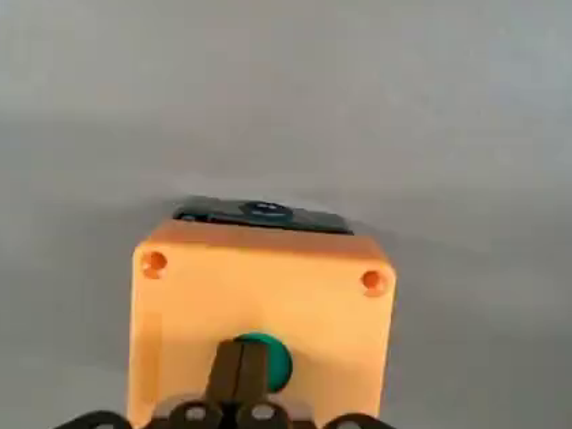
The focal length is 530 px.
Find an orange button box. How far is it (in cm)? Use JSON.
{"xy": [259, 303], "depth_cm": 16.1}
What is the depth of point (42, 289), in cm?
23.4
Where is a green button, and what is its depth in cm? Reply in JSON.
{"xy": [278, 362], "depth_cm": 16.2}
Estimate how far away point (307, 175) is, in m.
0.227
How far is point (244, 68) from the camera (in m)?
0.220
